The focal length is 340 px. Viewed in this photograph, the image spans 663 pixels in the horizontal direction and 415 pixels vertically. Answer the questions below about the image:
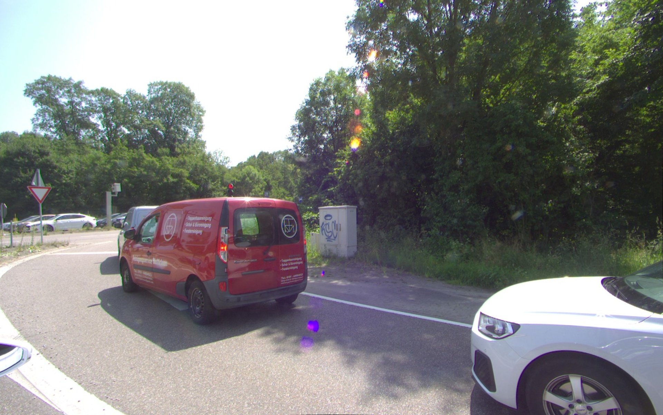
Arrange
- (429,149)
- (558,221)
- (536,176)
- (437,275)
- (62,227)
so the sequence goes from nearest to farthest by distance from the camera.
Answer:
(437,275) < (536,176) < (558,221) < (429,149) < (62,227)

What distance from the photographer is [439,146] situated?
1206 centimetres

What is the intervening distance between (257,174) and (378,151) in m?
55.8

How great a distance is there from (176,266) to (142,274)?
5.09 feet

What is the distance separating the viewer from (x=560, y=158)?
10332mm

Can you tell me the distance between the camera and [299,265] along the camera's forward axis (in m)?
5.48

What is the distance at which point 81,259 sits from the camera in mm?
11512

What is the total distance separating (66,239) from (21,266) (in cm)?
1107

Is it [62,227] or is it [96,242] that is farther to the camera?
[62,227]

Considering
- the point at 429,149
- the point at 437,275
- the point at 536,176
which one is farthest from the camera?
the point at 429,149

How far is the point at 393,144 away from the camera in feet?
42.0

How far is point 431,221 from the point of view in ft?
42.6

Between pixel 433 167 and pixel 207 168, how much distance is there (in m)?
50.1

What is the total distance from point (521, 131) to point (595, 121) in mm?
5888

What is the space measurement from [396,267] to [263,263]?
204 inches

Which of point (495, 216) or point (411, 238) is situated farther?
point (495, 216)

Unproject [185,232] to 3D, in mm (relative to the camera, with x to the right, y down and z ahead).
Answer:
(-2219, 271, 5136)

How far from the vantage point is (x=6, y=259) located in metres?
10.9

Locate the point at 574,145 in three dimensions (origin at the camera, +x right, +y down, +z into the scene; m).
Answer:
(7.88, -2.13, 11.04)

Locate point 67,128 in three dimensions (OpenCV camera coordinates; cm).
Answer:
(-4861, -1510, 6227)

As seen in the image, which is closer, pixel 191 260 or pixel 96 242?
pixel 191 260

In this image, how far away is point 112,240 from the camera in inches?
711

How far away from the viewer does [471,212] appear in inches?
414
